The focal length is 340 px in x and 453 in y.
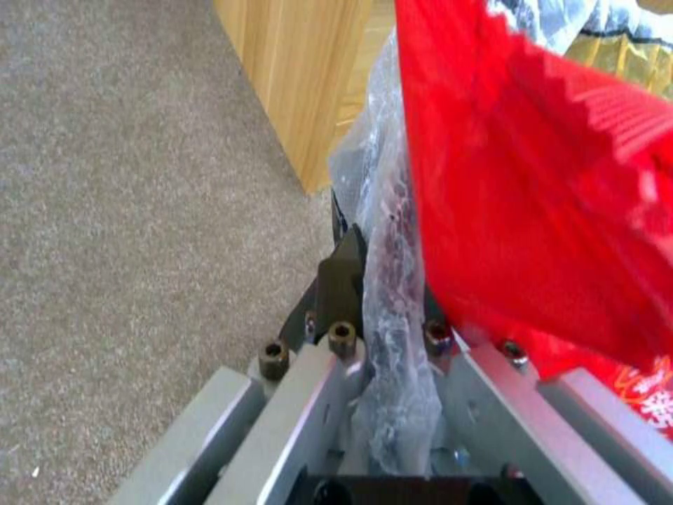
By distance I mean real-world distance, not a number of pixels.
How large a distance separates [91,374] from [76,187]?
6.46 inches

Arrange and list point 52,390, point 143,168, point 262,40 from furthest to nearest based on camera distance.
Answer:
point 262,40 → point 143,168 → point 52,390

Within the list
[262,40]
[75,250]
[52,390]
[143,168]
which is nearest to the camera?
[52,390]

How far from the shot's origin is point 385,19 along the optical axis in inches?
12.92

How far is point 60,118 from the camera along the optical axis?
397 millimetres

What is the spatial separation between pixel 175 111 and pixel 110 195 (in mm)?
129

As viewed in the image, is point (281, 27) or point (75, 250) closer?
point (75, 250)

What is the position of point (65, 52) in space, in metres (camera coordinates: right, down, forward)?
(-0.351, -0.196, 0.440)

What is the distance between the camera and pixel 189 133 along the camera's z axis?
447 mm

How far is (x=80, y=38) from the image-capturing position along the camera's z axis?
0.459 meters

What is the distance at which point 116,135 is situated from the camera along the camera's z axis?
0.411 meters

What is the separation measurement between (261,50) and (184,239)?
229mm

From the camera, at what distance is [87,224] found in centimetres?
35.2

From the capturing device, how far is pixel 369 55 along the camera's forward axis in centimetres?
34.8

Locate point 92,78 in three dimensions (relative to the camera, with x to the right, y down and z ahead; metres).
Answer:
(-0.312, -0.169, 0.436)

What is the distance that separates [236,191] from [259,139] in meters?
0.081

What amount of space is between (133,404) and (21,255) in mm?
157

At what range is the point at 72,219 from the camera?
13.79 inches

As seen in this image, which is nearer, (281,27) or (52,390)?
(52,390)

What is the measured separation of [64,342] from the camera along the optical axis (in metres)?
0.300

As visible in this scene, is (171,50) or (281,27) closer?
(281,27)

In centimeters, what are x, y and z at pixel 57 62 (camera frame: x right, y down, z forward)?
(-35.3, -18.2, 42.9)

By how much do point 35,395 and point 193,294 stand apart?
5.44 inches
